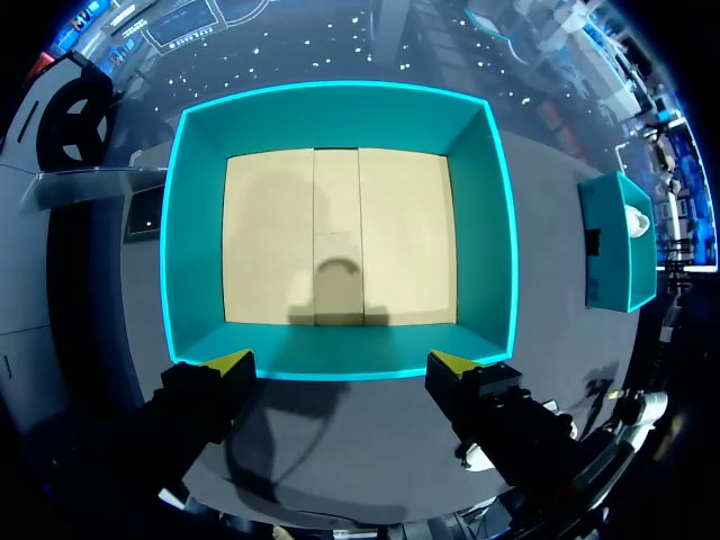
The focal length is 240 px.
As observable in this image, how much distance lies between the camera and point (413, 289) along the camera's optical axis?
1.096 feet

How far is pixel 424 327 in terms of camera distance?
1.044 feet

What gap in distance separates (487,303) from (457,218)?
13.7 centimetres

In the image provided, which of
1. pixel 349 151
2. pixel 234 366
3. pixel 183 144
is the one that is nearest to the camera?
pixel 234 366

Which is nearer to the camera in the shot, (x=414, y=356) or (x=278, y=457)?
(x=414, y=356)

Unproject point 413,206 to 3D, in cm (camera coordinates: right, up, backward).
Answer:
(9.0, 9.2, -33.2)

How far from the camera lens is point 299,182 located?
12.80 inches

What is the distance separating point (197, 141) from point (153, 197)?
211mm

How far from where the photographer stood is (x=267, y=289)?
0.327m

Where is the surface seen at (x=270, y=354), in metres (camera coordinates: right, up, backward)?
(-0.085, -0.089, -0.228)

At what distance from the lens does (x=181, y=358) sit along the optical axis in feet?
0.640

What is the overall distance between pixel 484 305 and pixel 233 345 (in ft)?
1.000

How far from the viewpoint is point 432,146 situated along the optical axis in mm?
311

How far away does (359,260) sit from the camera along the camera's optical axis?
0.331m

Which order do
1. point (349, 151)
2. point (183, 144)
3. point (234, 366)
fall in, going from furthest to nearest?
1. point (349, 151)
2. point (183, 144)
3. point (234, 366)

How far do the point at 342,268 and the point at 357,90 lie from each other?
0.753 feet

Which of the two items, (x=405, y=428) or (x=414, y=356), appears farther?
(x=405, y=428)

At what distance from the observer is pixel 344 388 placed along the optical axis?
33.8cm

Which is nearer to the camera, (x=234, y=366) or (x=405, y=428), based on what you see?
(x=234, y=366)

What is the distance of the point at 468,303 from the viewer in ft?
0.990

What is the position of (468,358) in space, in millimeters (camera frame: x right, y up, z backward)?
(117, -89, -207)

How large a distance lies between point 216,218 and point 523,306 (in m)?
0.532

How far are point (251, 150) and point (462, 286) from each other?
1.236 feet
